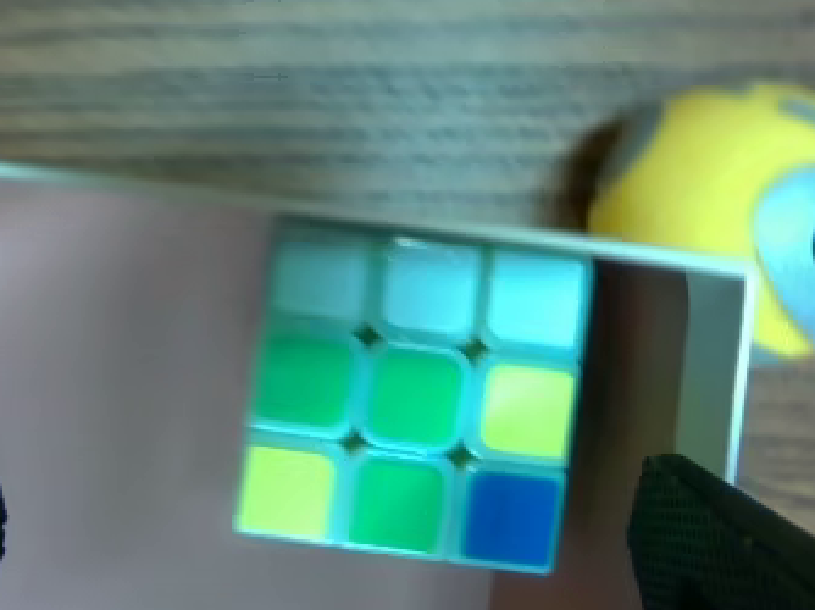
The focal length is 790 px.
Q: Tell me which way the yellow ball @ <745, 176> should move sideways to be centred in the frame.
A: left
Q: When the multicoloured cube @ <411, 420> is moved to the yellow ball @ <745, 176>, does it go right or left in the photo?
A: right
